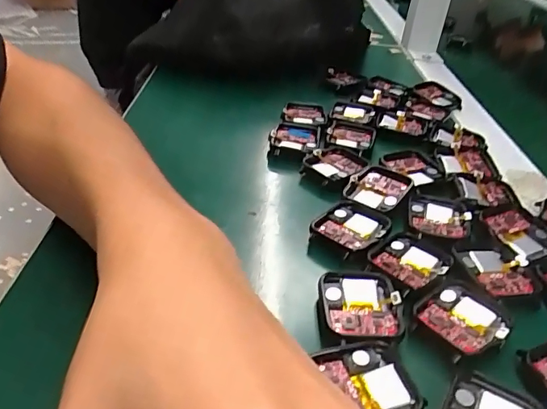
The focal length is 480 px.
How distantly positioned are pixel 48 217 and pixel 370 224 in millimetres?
1438

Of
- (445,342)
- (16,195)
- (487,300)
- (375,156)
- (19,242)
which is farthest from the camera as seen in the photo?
(16,195)

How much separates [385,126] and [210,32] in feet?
0.744

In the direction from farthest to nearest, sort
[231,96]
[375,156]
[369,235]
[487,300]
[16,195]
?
[16,195]
[231,96]
[375,156]
[369,235]
[487,300]

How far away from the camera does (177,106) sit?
0.513 m

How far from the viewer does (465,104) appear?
454 millimetres

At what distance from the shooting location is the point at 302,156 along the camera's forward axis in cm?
35.1

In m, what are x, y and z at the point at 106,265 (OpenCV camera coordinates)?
(-0.058, 0.021, 0.167)

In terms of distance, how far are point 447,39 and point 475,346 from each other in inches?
23.57

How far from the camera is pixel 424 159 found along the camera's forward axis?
14.00 inches

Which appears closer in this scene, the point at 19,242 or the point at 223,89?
the point at 223,89

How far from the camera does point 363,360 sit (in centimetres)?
20.3

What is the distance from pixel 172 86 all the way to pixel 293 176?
23.0cm

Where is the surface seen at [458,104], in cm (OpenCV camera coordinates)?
(17.8, -9.6, 46.0)

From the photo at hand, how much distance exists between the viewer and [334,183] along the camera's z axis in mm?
321

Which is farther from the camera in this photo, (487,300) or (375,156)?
(375,156)

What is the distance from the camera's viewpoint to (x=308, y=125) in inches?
15.53

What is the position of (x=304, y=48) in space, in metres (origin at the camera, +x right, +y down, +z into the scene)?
(0.031, -0.157, 0.483)

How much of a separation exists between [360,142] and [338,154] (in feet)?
0.111

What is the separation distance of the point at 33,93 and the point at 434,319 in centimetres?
26.9

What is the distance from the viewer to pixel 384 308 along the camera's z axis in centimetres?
22.9

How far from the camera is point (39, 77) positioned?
0.313 metres
